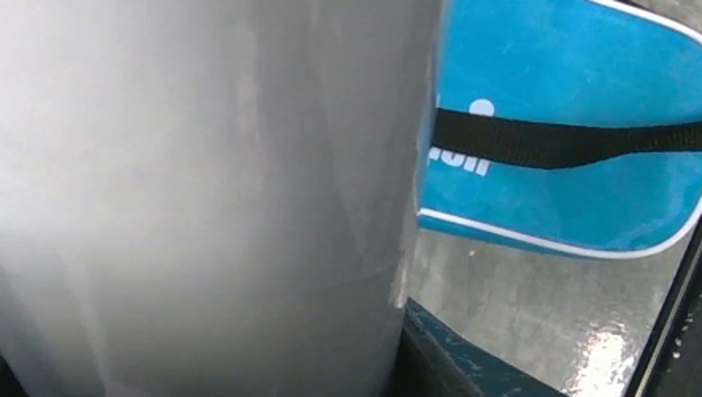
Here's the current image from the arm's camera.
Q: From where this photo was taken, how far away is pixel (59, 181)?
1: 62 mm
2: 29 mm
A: 1: 62 mm
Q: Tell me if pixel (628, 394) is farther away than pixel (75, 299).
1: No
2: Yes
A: 2: Yes
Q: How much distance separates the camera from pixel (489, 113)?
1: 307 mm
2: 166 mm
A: 1: 307 mm
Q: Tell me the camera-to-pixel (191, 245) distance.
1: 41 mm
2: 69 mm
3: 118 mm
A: 2: 69 mm
